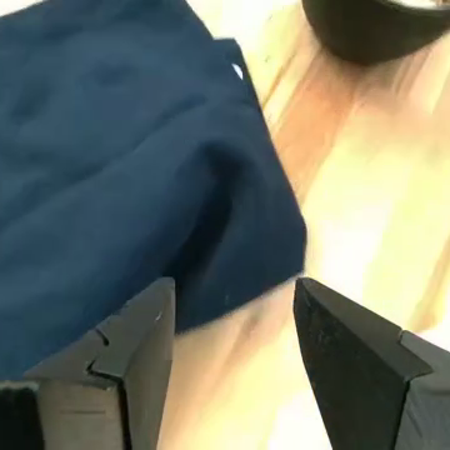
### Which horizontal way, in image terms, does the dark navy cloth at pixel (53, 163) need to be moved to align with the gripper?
Right.

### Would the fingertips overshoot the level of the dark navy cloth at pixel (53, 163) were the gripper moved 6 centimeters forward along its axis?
No.

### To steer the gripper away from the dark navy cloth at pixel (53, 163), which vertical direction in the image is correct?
Down.

